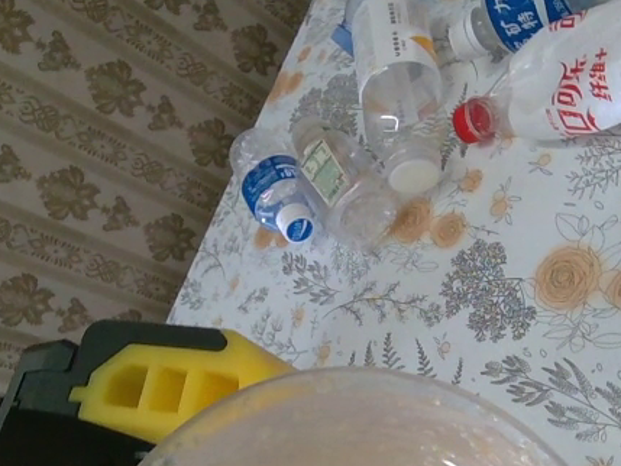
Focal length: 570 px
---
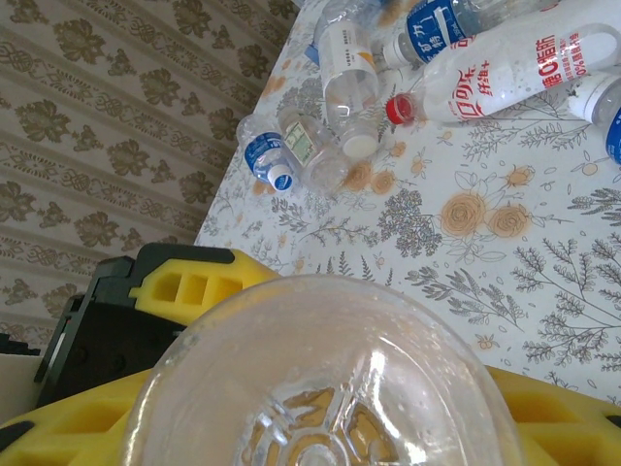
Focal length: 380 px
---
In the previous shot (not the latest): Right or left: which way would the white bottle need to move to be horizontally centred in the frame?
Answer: Left.
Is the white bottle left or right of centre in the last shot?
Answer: Right.
